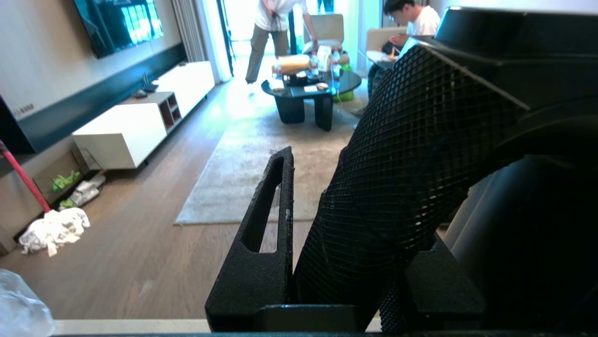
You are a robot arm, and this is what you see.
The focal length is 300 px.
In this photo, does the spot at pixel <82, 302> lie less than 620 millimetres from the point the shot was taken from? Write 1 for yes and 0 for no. 0
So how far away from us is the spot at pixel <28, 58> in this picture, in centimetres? 198.1 centimetres
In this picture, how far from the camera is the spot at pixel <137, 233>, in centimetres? 188.6 centimetres
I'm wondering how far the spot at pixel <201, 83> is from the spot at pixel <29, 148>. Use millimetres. 2071 millimetres
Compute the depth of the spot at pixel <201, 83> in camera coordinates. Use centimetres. 372.4 centimetres
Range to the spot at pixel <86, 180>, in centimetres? 235.7 centimetres
